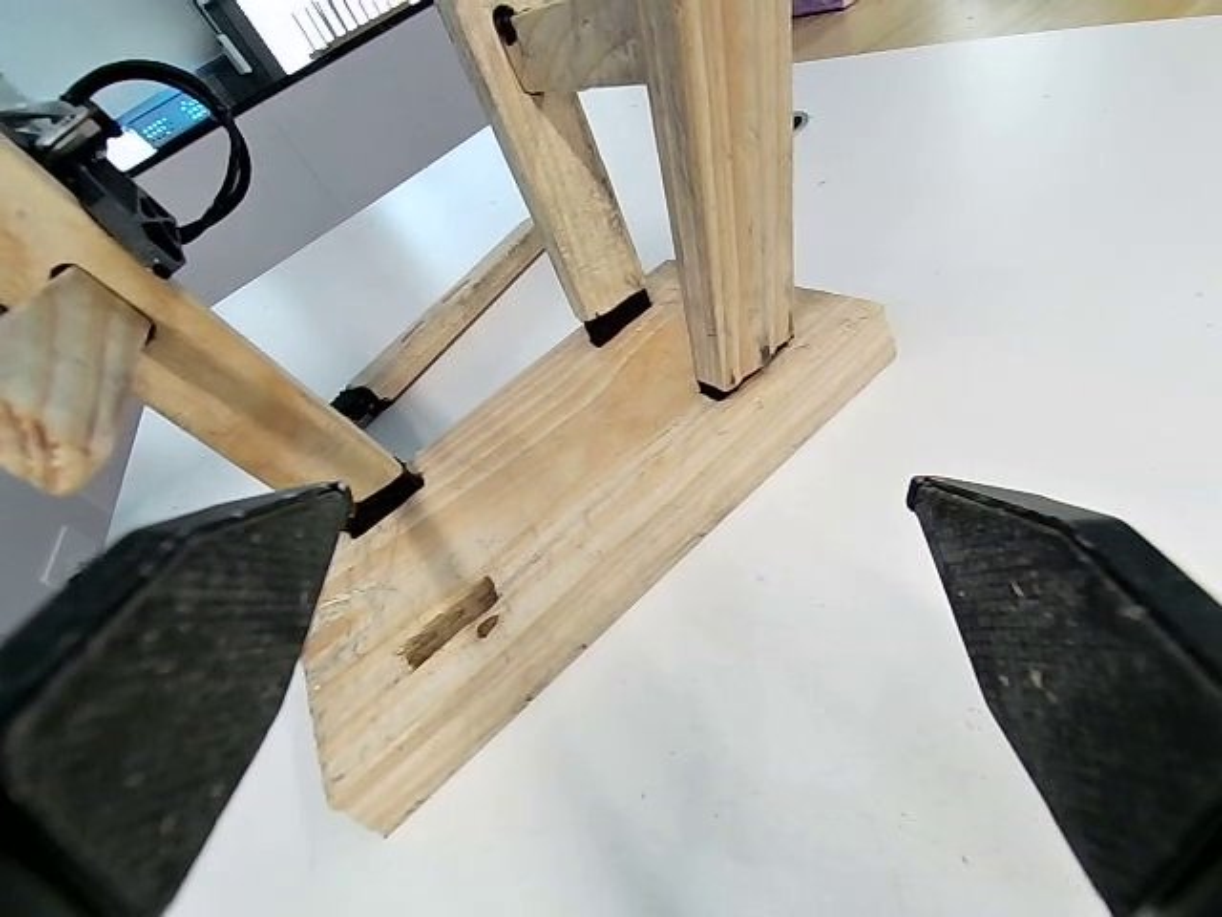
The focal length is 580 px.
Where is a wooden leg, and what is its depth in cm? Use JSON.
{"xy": [718, 58], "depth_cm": 14.5}
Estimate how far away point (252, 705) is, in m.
0.07
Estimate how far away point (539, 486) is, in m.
0.22
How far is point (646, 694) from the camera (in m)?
0.17
